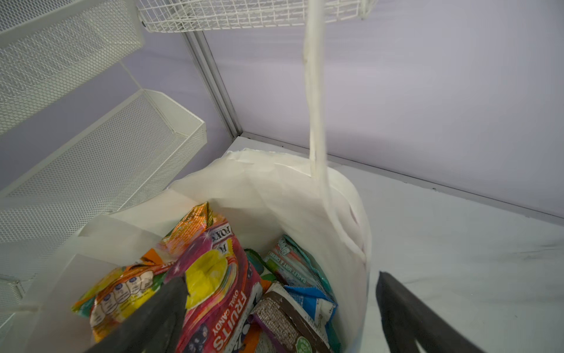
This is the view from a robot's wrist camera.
In the pointing direction, the distance still to close between the jaws and the snacks at (219, 293) is 5 cm.
In the wrist camera view, aligning the jaws with the snacks at (219, 293) takes a move of 5 cm left and 8 cm down.
